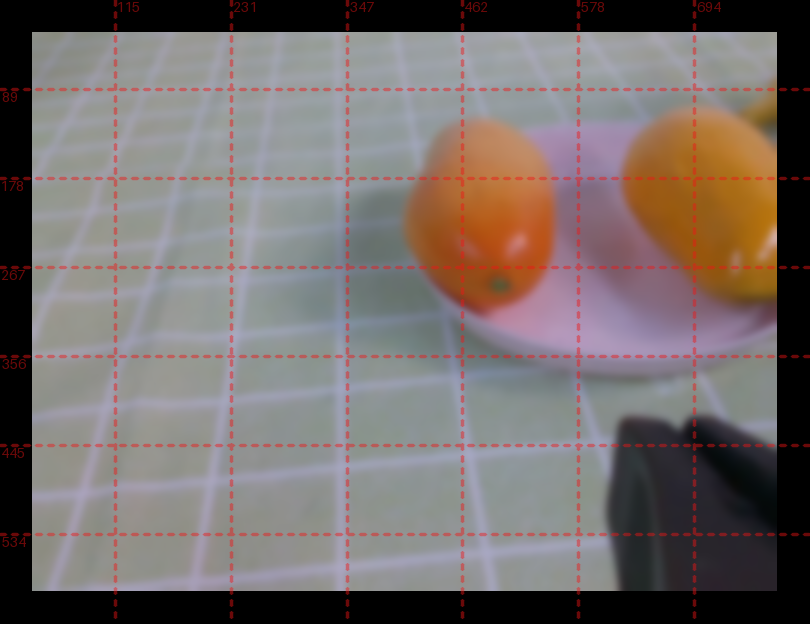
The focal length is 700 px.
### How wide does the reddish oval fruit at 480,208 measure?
2.6 inches

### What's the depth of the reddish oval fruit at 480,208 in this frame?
11.1 inches

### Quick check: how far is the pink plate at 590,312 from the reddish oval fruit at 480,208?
2.9 inches

